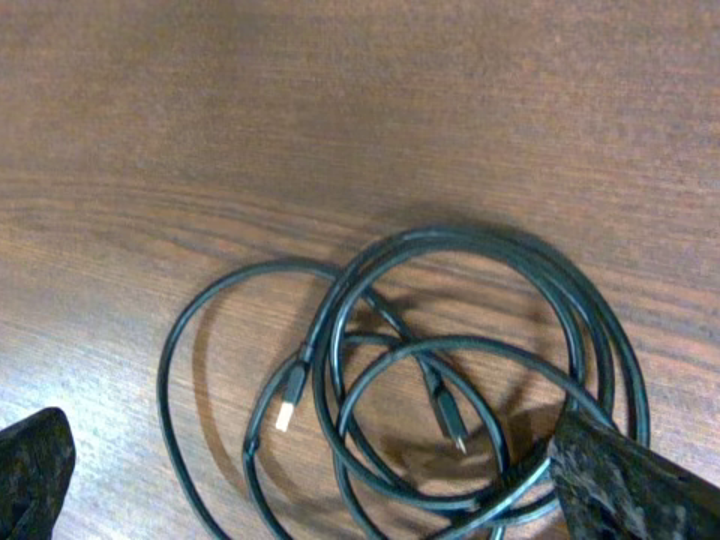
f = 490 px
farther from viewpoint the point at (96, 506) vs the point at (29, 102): point at (29, 102)
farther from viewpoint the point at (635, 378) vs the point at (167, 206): point at (167, 206)
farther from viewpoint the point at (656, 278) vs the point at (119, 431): point at (119, 431)
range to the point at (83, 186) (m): 0.285
